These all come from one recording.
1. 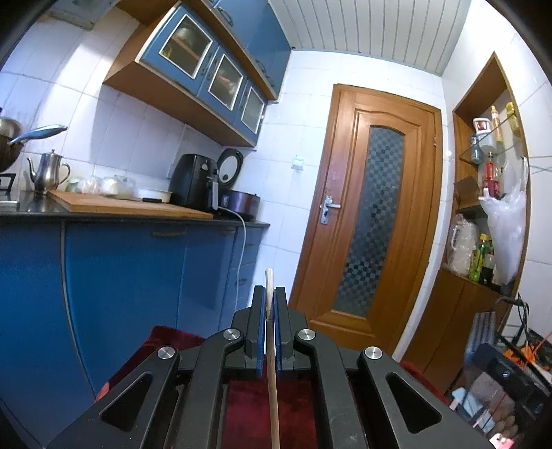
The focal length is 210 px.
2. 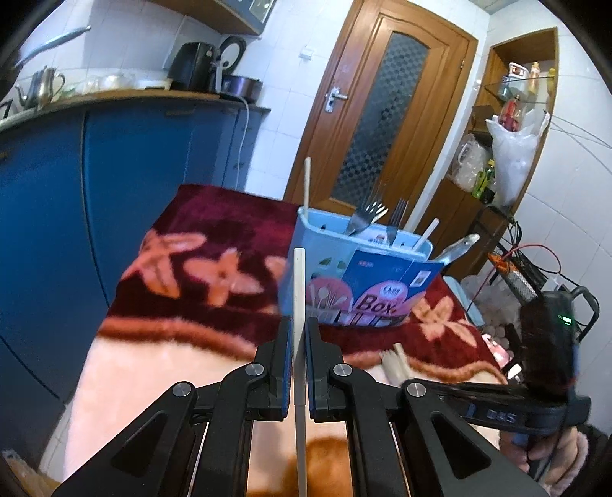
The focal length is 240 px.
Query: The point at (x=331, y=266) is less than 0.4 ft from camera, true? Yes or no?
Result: No
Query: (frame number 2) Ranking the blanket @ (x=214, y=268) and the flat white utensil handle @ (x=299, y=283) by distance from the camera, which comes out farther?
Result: The blanket
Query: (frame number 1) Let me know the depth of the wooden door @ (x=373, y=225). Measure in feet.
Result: 4.1 ft
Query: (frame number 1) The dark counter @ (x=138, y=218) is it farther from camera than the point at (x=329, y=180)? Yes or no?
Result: No
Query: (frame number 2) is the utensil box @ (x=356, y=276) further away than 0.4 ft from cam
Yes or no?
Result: Yes
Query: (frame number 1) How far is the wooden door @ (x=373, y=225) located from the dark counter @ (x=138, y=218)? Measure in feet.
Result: 4.1 ft
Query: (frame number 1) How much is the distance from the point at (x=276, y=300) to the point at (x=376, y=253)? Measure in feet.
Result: 4.3 ft
